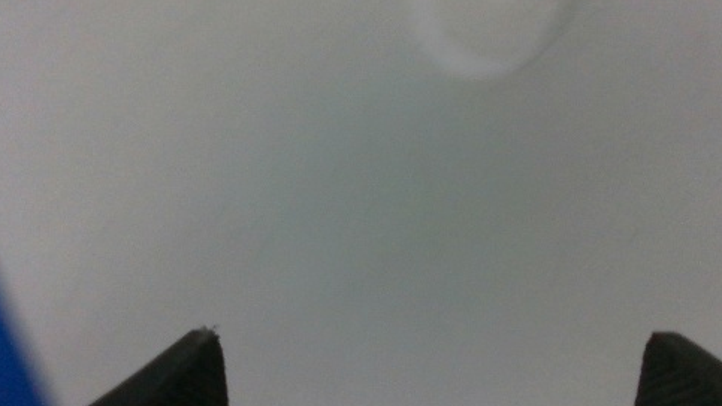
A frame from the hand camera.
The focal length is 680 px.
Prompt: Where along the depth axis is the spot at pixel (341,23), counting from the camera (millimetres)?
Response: About 262 millimeters from the camera.

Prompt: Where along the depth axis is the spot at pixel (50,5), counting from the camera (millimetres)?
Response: About 285 millimeters from the camera.

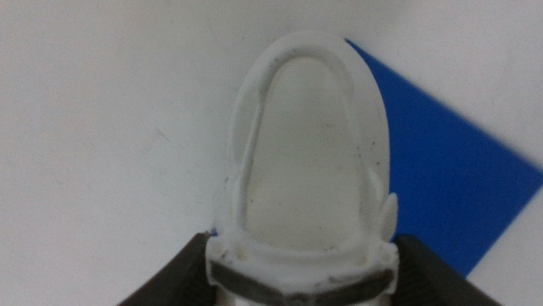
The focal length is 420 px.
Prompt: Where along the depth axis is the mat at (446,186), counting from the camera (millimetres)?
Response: About 180 millimeters from the camera.

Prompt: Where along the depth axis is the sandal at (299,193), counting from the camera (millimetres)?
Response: About 152 millimeters from the camera.

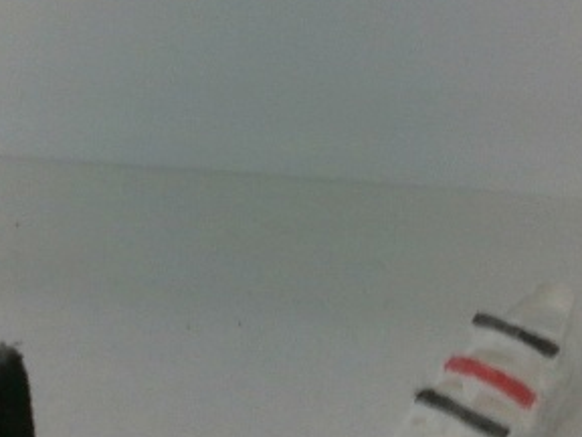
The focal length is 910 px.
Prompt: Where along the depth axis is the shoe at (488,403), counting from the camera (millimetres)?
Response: About 395 millimeters from the camera.

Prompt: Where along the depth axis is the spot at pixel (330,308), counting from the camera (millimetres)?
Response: About 506 millimeters from the camera.

